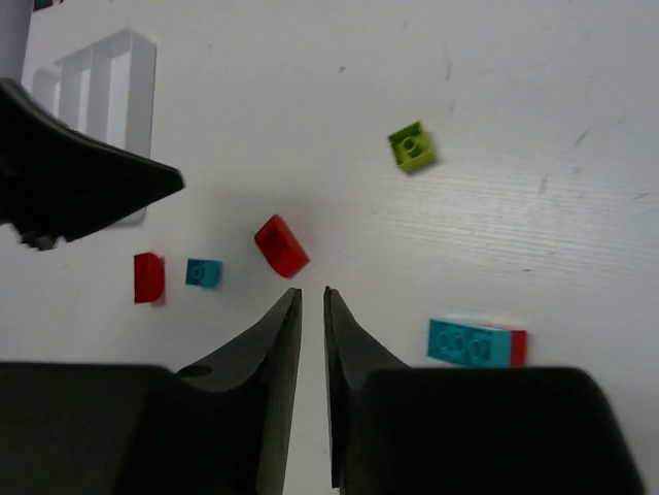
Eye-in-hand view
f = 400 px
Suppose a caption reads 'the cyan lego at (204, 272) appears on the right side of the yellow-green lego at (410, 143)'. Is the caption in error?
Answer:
yes
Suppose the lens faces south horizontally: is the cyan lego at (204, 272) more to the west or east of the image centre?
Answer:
east
